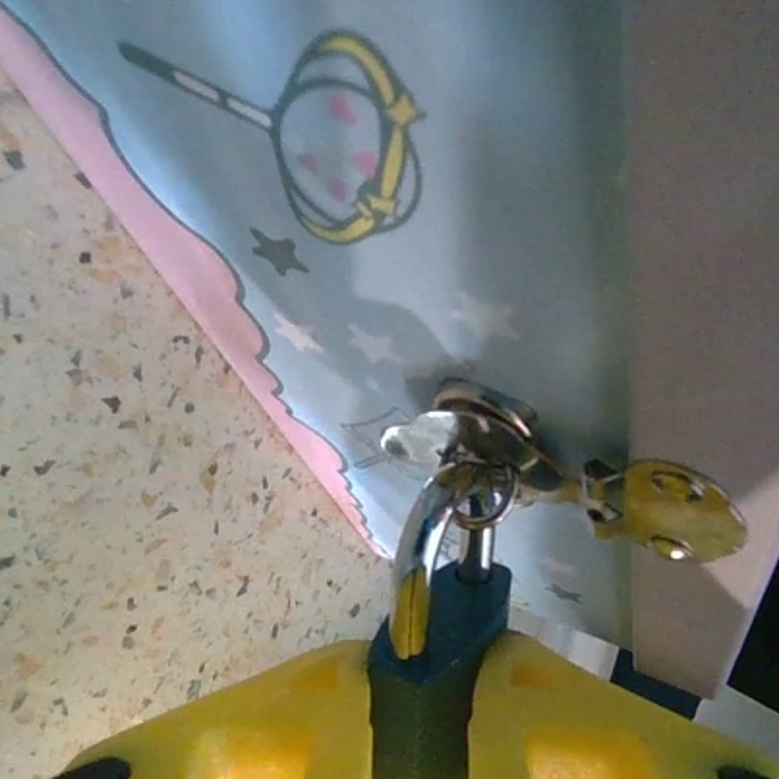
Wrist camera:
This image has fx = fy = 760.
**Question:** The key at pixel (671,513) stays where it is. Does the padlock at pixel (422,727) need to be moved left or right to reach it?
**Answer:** right

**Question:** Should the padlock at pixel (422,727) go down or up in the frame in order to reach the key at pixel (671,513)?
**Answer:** up

